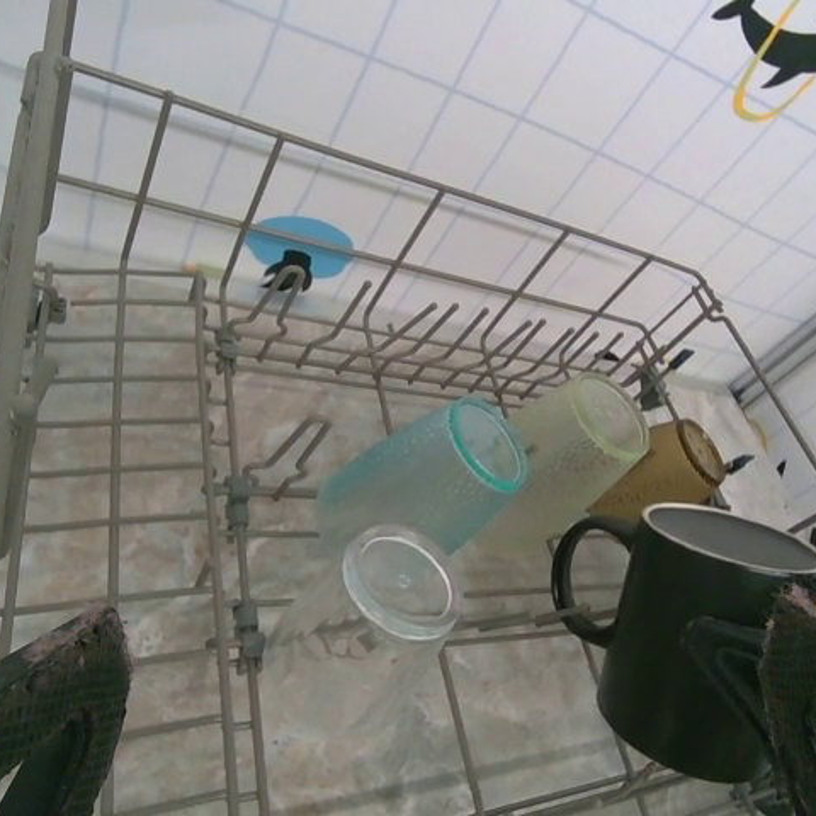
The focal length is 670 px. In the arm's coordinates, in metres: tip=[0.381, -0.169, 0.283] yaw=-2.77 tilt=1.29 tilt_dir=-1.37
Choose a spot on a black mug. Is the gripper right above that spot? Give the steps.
Black mug: at (702, 561)
Where the gripper would land: below the image
Error right in the image ≈ 0.165 m
Error up in the image ≈ 0.100 m
Image right, in the arm's axes = (cos(yaw), sin(yaw)) = (cos(-2.77), sin(-2.77)) = (-0.932, -0.363)
Image up, in the arm's axes = (-sin(yaw), cos(yaw)) = (0.363, -0.932)
Move = error right × image right + error up × image up = 0.165 × (-0.932, -0.363) + 0.100 × (0.363, -0.932) = (-0.117, -0.153) m
Goal = tip + move = (0.381, -0.169) + (-0.117, -0.153) = (0.264, -0.322) m
Length of the move = √((-0.117)² + (-0.153)²) = 0.193 m
Lined up (within 0.02 m)? 0.193 ≥ 0.02, so no
